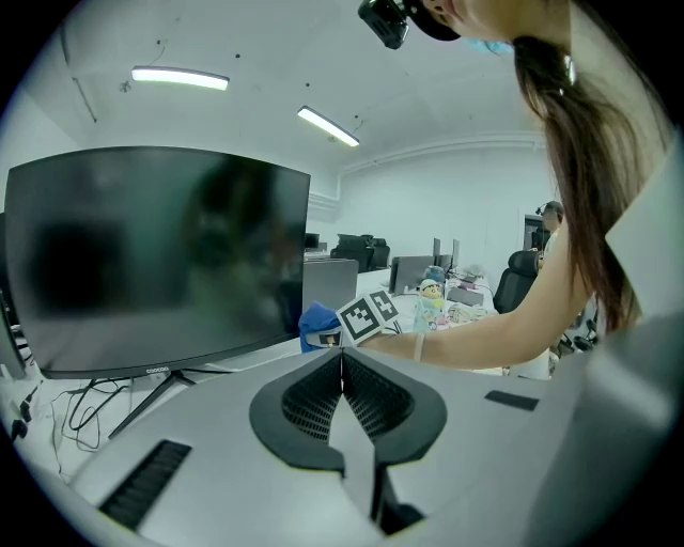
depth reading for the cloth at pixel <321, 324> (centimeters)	32
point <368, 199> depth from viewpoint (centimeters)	334
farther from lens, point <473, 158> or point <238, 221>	point <473, 158>
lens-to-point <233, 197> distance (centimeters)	22
